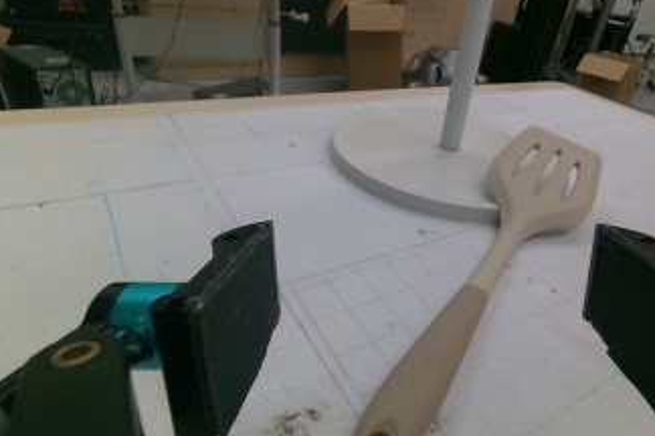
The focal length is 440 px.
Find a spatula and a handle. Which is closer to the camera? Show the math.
Spatula: pixel (542, 170), depth ≈ 33.6 cm
Handle: pixel (401, 414), depth ≈ 16.7 cm
Comparison: 16.7 < 33.6
Closer to the camera: handle
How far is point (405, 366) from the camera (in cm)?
18.9
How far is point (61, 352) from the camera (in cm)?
6.1
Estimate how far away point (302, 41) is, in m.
2.528
